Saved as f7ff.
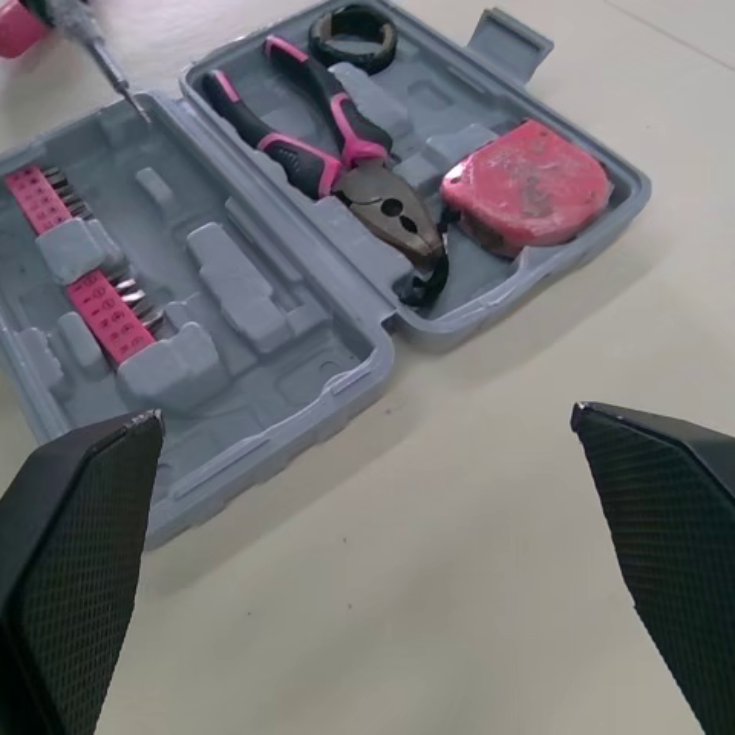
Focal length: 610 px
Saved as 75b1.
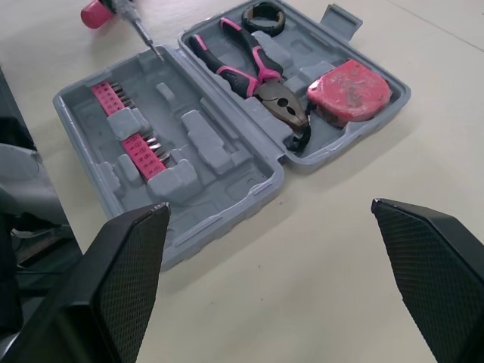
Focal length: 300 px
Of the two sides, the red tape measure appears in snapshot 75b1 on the right.
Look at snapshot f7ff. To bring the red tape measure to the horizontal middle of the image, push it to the left.
